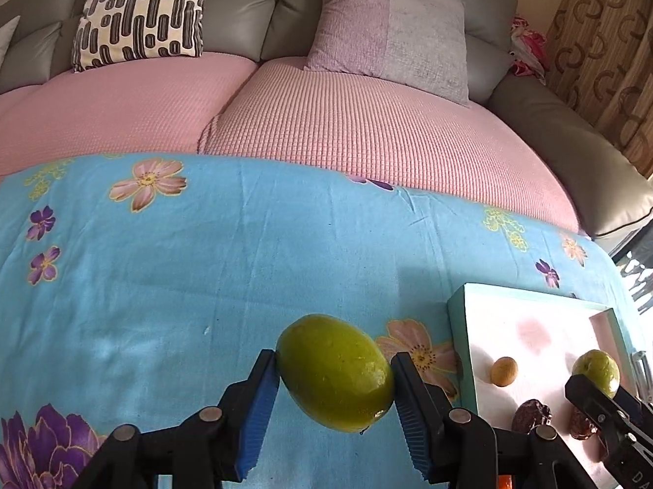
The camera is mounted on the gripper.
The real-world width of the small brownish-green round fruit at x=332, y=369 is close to 36 millimetres.
